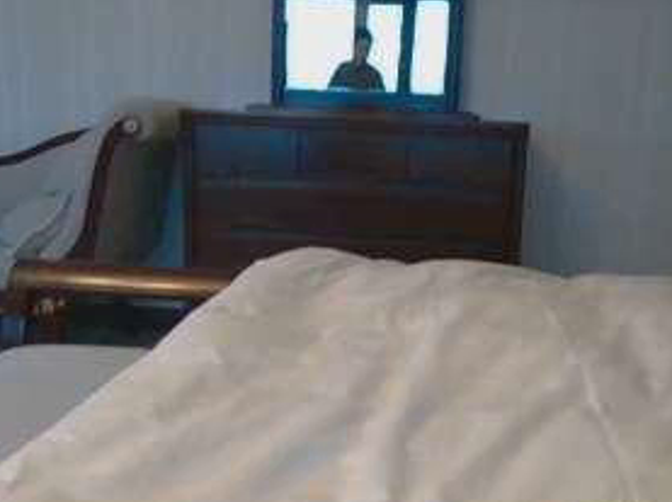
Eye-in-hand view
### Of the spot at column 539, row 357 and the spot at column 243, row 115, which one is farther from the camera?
The spot at column 243, row 115.

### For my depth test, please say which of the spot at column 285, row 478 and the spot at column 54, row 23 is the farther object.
The spot at column 54, row 23.

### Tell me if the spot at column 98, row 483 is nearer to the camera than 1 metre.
Yes.

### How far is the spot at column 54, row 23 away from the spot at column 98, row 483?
3.43 metres.

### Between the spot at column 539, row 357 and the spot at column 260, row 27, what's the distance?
2.87 metres.

